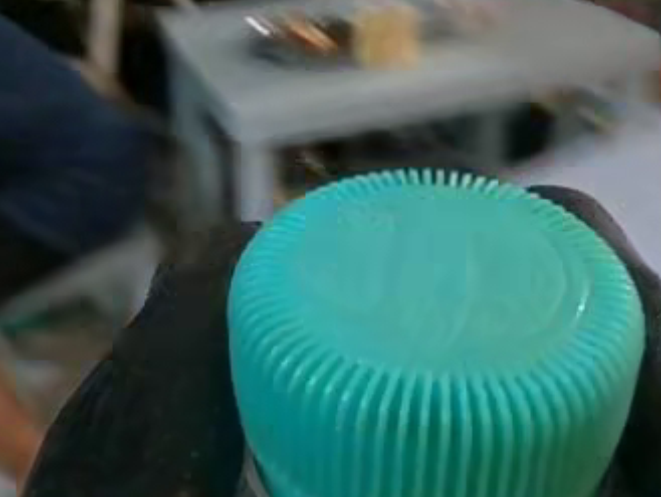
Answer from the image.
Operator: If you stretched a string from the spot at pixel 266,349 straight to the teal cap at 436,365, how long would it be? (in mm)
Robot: 13 millimeters
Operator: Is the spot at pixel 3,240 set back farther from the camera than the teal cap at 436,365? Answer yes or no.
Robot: yes
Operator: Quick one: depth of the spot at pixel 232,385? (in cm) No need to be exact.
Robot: 6 centimeters
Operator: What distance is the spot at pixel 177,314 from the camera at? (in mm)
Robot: 68 millimeters
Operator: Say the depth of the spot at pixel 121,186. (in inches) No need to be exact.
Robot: 40 inches
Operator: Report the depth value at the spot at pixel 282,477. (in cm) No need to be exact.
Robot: 6 centimeters
